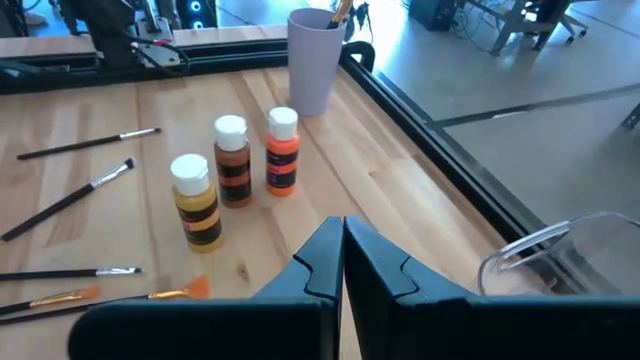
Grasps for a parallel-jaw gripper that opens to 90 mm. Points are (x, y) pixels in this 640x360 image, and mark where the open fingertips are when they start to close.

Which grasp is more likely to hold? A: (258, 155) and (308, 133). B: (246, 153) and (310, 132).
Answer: A

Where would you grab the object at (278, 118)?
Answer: [[255, 140], [308, 143]]

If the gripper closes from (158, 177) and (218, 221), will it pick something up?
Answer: Yes

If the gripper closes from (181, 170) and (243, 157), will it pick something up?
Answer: No

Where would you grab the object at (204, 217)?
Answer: [[159, 202], [229, 186]]

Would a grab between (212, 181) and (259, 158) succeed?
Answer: No

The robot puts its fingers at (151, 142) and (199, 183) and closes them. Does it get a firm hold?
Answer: No

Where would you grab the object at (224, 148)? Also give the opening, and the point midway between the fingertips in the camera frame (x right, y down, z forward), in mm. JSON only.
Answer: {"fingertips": [[203, 153], [261, 149]], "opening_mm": 54, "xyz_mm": [-81, -24, 308]}

